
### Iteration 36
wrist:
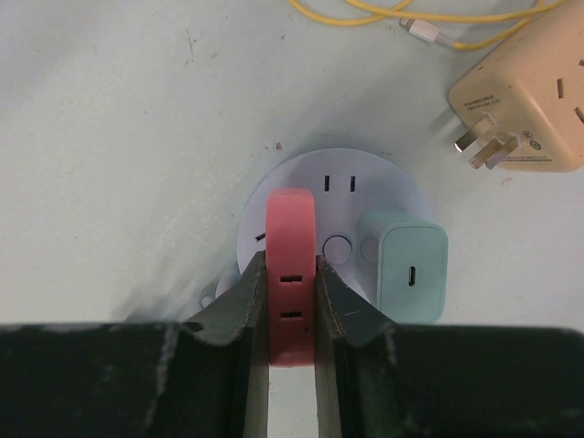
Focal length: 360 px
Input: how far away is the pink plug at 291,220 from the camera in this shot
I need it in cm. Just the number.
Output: 11.7
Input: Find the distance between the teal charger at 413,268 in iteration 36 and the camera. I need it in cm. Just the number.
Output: 13.9

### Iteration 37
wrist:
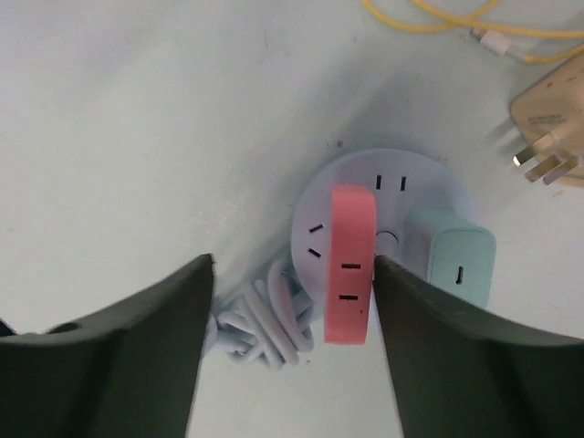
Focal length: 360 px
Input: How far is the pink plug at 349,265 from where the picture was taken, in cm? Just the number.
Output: 13.4
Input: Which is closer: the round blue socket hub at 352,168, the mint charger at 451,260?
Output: mint charger
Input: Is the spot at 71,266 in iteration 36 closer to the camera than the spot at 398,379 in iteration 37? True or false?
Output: false
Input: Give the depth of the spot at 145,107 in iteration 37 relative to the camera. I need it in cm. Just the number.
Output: 20.8

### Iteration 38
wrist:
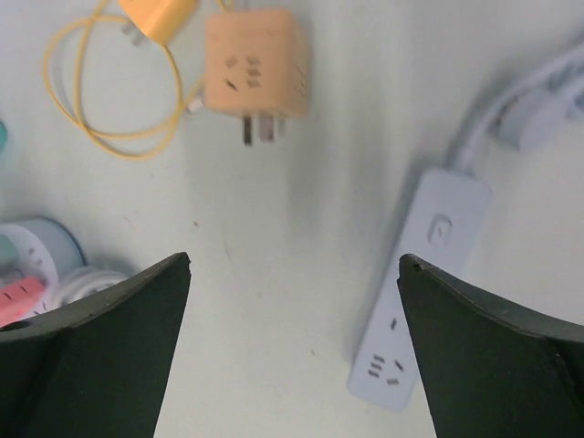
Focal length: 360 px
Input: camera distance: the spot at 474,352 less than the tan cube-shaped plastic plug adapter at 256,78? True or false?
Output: true
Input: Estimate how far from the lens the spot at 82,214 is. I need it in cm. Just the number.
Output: 32.9
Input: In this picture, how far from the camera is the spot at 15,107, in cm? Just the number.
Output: 32.9
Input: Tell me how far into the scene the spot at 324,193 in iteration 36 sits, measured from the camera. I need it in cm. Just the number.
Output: 17.3
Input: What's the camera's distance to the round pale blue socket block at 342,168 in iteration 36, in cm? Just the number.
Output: 17.4
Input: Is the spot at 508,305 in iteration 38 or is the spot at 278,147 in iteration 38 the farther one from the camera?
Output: spot at 278,147 in iteration 38
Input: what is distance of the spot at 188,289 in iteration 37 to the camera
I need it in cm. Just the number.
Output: 11.3
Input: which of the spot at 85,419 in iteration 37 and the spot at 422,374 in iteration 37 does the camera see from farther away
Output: spot at 422,374 in iteration 37
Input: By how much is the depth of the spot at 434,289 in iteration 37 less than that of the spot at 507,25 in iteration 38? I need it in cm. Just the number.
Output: 12.1
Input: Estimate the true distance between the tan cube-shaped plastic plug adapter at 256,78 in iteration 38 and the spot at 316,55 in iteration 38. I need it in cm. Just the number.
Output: 6.7
